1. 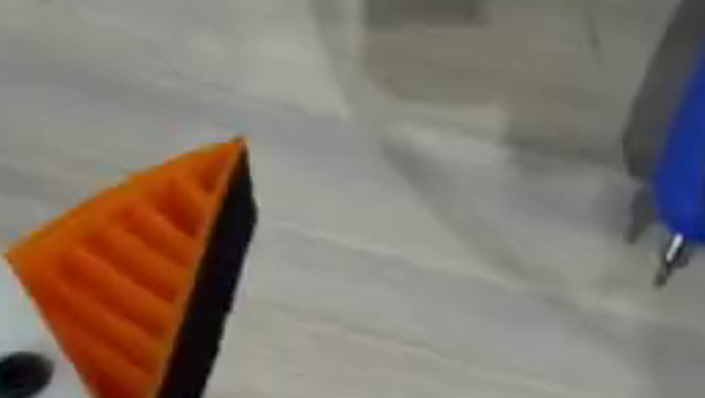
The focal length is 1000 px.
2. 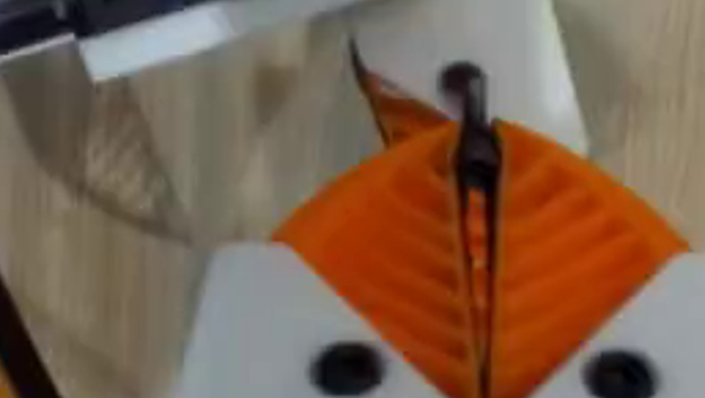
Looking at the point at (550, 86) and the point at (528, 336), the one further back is the point at (550, 86).
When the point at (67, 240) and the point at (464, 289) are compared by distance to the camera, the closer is the point at (464, 289).
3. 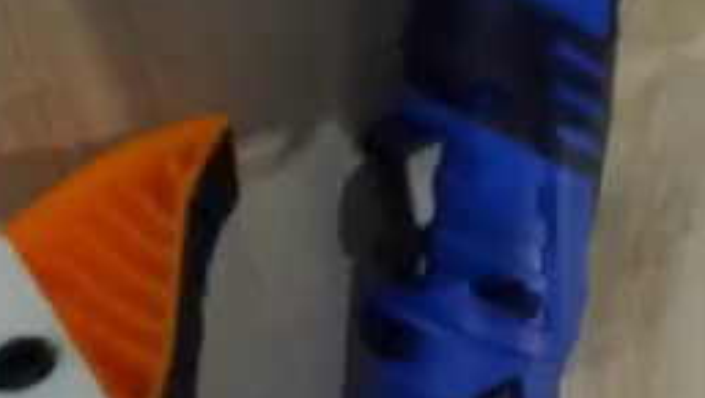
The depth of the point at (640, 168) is 0.238 m.
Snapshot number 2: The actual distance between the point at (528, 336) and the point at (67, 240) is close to 0.302 m.
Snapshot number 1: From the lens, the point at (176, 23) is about 0.368 m away.
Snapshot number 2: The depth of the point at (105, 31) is 0.179 m.
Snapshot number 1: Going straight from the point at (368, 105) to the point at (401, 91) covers 0.013 m.
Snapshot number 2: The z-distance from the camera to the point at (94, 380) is 0.429 m.
